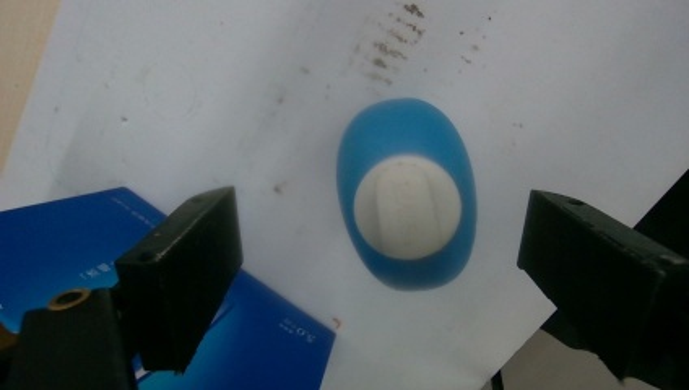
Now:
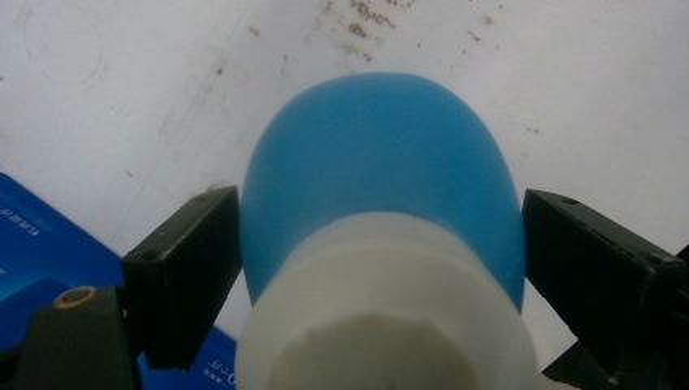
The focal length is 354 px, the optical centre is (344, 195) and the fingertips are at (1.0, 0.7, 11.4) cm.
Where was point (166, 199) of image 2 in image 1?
[243, 198]
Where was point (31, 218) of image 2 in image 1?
[150, 217]
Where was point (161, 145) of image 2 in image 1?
[239, 157]
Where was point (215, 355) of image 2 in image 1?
[284, 314]
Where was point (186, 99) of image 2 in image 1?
[255, 123]
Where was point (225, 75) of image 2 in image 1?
[284, 103]
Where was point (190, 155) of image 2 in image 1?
[260, 163]
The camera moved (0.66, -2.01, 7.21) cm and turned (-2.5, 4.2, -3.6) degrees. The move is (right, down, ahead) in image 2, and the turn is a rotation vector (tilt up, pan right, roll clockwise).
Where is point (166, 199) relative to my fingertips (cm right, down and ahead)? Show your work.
Match in image 1: (243, 198)
Lens distortion: small
With the camera's turn undone = (243, 198) rotated by (2.5, -4.2, 3.6) degrees = (215, 175)
Shift in x = 215 - 166 = 49 px
Pixels from centre = 215 - 344 = -129 px
Depth = (focal length × move right - pixels from centre × move ahead) / shift = (354 × 0.66 - (-129) × 7.21) / 49 = (233.64 - (-930.09)) / 49 = 1163.73 / 49 = 23.7 cm
Right of the camera = (x - centre x) × depth / focal length = (166 - 344) × 23.7 / 354 = -11.9 cm
Down from the camera = (y - centre y) × depth / focal length = (199 - 195) × 23.7 / 354 = 0.3 cm
From the fingertips = (right, down, depth) - fingertips = (-11.9, 0.3, 23.7) - (1.0, 0.7, 11.4) = (-12.9, -0.4, 12.3) cm
Between the fingers? no
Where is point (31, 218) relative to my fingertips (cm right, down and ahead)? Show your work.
Match in image 1: (150, 217)
Lens distortion: small
With the camera's turn undone = (150, 217) rotated by (2.5, -4.2, 3.6) degrees = (114, 189)
Shift in x = 114 - 31 = 83 px
Pixels from centre = 114 - 344 = -230 px
Depth = (focal length × move right - pixels from centre × move ahead) / shift = (354 × 0.66 - (-230) × 7.21) / 83 = (233.64 - (-1658.3)) / 83 = 1891.94 / 83 = 22.8 cm
Right of the camera ≈ -20.4 cm
Down from the camera ≈ 1.5 cm
From the fingertips = (right, down, depth) - fingertips = (-20.4, 1.5, 22.8) - (1.0, 0.7, 11.4) = (-21.4, 0.8, 11.4) cm
Between the fingers? no
